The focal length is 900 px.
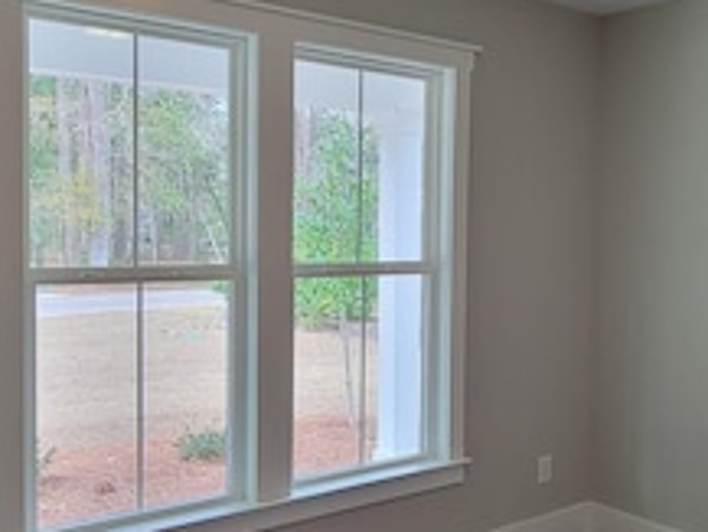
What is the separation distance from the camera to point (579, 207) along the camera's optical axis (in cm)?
400

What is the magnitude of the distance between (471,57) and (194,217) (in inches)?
50.4

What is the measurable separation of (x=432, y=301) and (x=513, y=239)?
46cm

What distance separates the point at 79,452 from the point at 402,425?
125 cm

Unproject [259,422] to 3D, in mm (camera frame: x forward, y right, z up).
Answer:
(3192, -298, -535)

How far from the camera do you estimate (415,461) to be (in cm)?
366

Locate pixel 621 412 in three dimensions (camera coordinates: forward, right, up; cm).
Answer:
(394, 122, -67)

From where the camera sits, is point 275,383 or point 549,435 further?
point 549,435

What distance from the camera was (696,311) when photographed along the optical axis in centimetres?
357

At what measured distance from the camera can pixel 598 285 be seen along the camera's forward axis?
406 cm

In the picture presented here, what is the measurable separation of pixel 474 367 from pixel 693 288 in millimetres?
971

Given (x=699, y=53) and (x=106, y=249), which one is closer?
(x=106, y=249)

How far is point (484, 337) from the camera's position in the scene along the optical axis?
3.75 m

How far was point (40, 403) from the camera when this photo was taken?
2.92 m

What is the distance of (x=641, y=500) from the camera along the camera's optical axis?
3.85m

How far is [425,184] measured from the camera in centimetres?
366

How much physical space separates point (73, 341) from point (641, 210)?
90.8 inches

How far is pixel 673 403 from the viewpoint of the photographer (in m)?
3.68

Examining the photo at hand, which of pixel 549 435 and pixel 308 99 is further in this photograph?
pixel 549 435

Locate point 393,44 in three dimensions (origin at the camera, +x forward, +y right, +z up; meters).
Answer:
(3.40, 0.16, 0.82)

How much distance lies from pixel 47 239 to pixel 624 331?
2.37 meters
